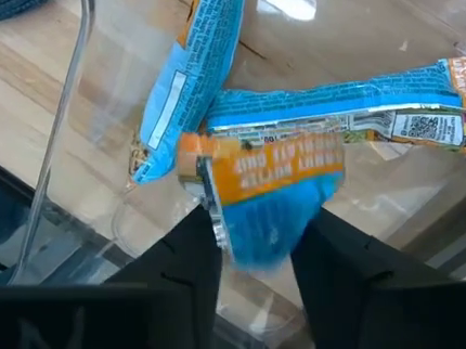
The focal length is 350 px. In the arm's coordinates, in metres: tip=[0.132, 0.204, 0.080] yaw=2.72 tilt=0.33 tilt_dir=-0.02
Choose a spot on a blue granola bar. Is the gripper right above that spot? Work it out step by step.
Blue granola bar: pixel (264, 192)
Going straight down, the gripper lands at: (291, 134)
Gap right in the image: about 0.004 m
Gap up in the image: about 0.020 m (measured parallel to the ground, though from here the point appears below the landing spot)
Image right, in the arm's axes = (cos(yaw), sin(yaw)) = (cos(2.72), sin(2.72)) = (-0.912, 0.409)
Image up, in the arm's axes = (-sin(yaw), cos(yaw)) = (-0.409, -0.912)
Move = gap right * image right + gap up * image up = 0.004 * (-0.912, 0.409) + 0.020 * (-0.409, -0.912) = (-0.012, -0.017) m
Target = tip + move = (0.132, 0.204) + (-0.012, -0.017) = (0.120, 0.187) m
Distance to move = sqrt((-0.012)^2 + (-0.017)^2) = 0.021 m
Lined up (within 0.02 m)? 0.021 >= 0.02, so no
